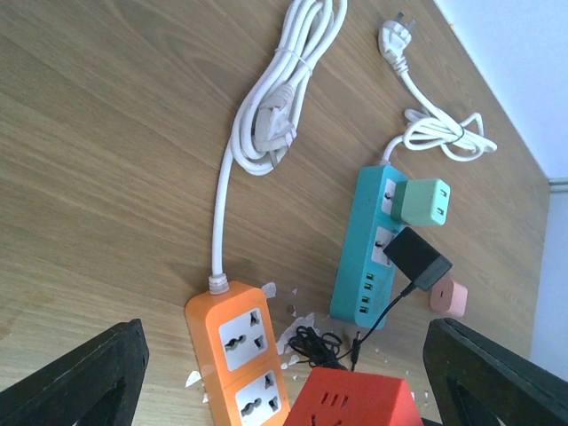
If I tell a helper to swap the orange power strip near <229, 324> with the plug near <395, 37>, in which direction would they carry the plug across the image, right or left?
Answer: Left
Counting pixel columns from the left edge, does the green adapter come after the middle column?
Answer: Yes
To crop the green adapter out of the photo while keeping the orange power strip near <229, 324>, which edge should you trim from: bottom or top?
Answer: Top
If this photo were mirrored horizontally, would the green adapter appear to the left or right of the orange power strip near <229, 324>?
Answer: Left
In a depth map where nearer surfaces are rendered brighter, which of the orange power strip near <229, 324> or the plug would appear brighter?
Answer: The orange power strip
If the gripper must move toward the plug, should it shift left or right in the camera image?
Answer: Right
